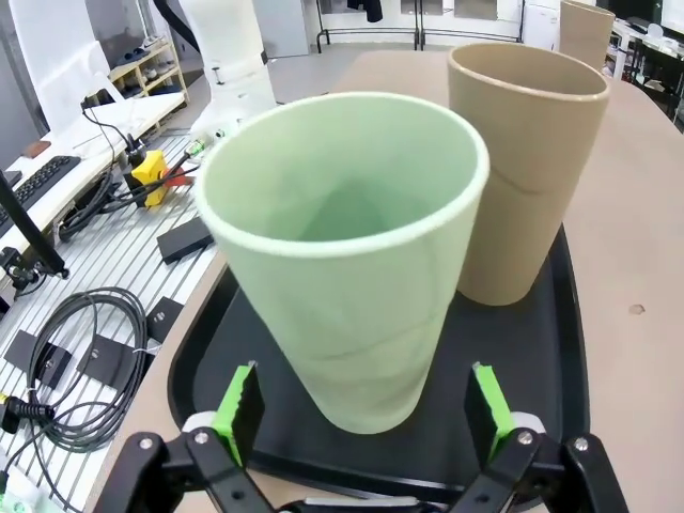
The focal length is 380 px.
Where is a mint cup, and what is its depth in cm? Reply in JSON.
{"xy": [338, 203], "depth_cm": 16.3}
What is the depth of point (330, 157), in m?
0.148
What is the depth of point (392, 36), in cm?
346.3
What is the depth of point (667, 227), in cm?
28.9
